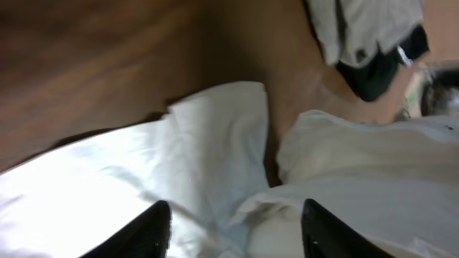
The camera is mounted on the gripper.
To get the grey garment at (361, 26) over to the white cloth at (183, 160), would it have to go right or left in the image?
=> left
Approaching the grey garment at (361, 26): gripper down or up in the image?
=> up
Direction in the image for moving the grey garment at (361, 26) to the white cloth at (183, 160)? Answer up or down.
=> down
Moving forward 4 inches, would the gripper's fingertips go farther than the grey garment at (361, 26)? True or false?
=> False.
